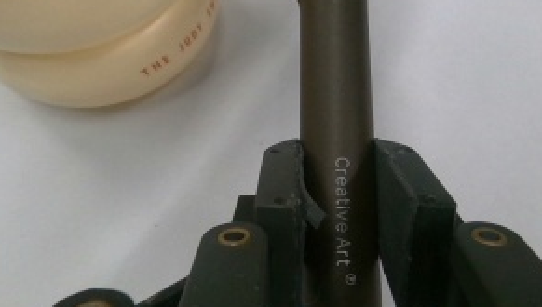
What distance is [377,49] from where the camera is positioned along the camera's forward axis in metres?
0.18

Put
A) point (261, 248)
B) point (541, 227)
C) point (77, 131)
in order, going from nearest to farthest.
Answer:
point (261, 248) → point (541, 227) → point (77, 131)

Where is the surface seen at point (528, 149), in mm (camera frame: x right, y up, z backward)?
(104, 2, -157)

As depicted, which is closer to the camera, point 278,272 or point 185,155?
point 278,272

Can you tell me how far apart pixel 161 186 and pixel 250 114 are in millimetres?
47

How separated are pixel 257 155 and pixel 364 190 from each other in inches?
3.29

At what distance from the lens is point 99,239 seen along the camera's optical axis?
153mm

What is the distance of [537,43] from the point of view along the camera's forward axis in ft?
0.59

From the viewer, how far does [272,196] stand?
73mm

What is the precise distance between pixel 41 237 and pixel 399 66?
0.16 m

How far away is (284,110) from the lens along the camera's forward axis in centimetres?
17.2

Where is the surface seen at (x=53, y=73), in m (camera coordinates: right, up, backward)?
(-0.080, 0.029, -0.154)

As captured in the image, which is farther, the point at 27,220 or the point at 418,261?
the point at 27,220

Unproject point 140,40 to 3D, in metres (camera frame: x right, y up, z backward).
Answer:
(-0.047, 0.041, -0.152)

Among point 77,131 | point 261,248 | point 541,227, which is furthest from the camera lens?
point 77,131

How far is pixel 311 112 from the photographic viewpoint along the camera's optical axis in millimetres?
89

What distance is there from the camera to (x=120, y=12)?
0.448 ft

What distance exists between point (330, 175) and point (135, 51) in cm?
10.2

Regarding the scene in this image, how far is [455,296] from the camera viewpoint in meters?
0.07

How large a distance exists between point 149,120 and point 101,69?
0.096 ft

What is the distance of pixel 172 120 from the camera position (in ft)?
0.57
